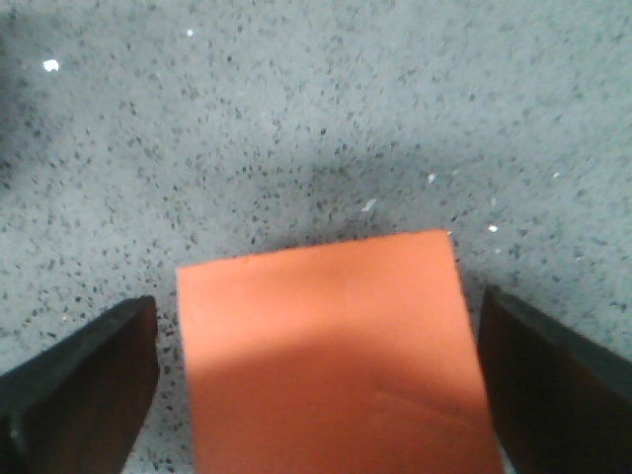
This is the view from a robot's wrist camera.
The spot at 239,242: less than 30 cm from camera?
Yes.

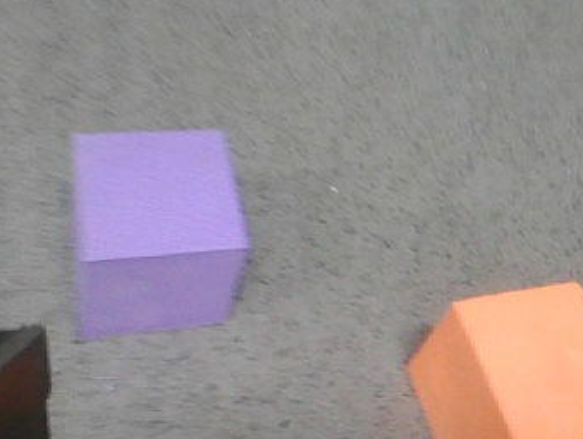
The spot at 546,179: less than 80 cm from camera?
Yes.

